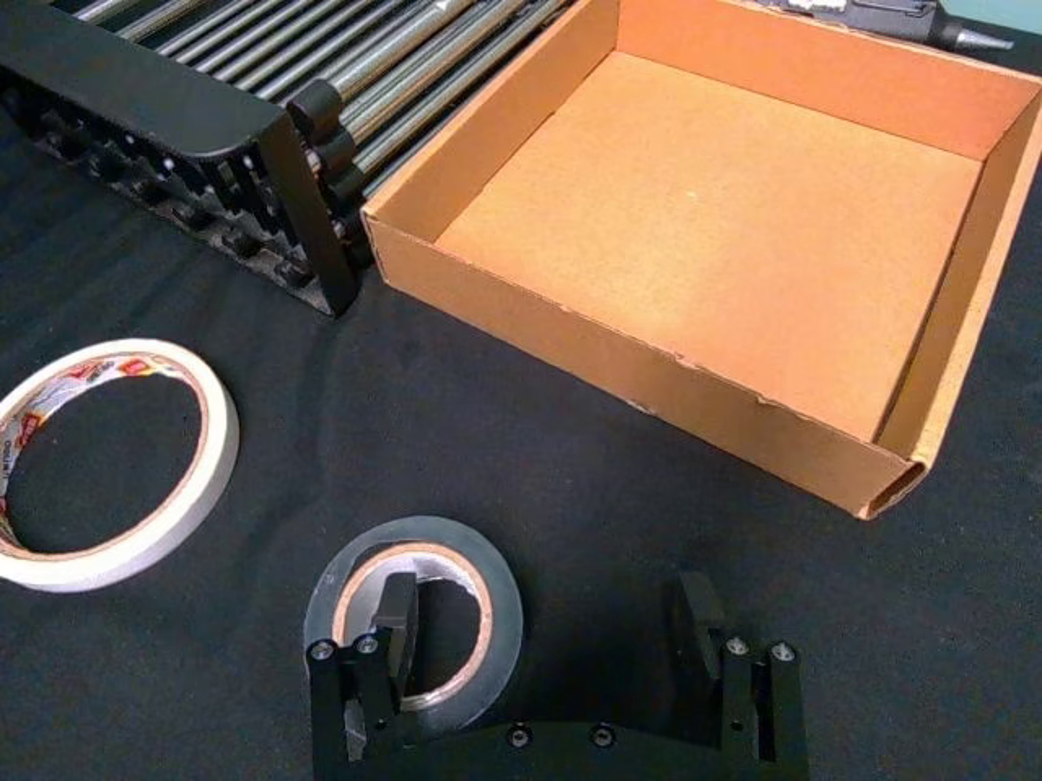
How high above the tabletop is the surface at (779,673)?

5.3 centimeters

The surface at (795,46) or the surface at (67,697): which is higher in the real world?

the surface at (795,46)

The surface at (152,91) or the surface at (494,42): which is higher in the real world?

the surface at (152,91)

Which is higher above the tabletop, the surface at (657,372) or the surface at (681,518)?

the surface at (657,372)

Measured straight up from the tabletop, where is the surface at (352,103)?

6.9 centimeters

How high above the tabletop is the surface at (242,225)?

1.9 centimeters

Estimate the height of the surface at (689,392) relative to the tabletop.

2.4 centimeters

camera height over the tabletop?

19.7 centimeters

